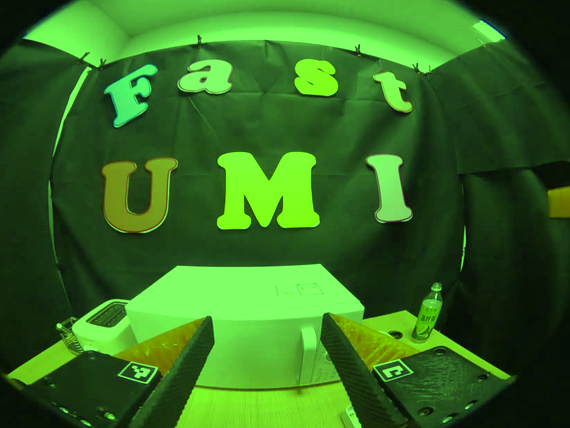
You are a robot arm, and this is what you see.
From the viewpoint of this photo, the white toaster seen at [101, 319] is 0.283 metres away.
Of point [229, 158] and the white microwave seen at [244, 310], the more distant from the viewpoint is point [229, 158].
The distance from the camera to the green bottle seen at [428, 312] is 0.396 metres.
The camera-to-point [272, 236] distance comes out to 0.706 metres.
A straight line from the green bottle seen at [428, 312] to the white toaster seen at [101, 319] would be 0.722 metres long.
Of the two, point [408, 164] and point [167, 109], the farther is point [408, 164].
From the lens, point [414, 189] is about 0.758 metres away.
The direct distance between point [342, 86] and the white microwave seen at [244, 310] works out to 0.956 metres.
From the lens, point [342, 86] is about 0.771 metres away.
